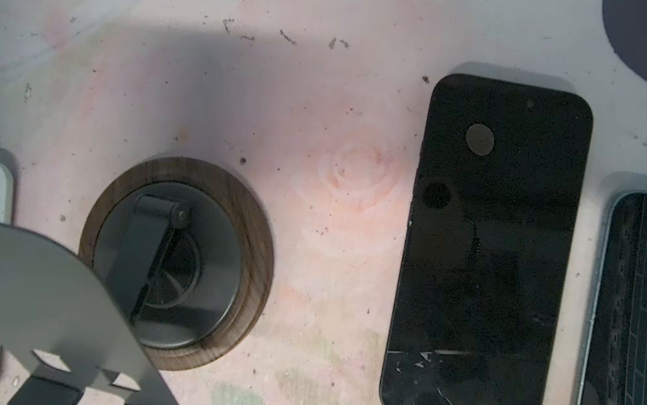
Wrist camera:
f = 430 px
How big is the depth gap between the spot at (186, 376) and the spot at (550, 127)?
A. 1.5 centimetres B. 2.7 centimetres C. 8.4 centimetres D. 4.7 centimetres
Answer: D.
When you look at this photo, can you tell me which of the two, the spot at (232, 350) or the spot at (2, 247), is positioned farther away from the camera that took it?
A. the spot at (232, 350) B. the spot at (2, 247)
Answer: A.
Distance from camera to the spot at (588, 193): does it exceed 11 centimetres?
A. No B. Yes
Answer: B.
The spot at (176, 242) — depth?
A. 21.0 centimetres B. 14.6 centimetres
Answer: A.
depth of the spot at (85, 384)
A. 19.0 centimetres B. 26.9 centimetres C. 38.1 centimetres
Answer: A.
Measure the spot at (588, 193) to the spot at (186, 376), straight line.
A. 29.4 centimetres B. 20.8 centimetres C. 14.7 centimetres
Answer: B.
